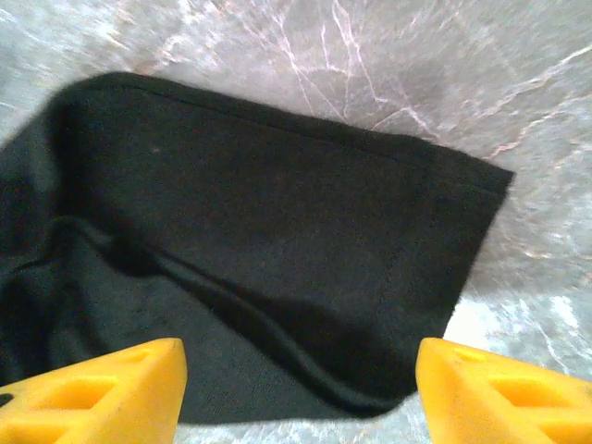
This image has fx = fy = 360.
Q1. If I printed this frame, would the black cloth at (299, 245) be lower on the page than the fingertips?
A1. no

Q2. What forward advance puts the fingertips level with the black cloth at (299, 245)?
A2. 0.032 m

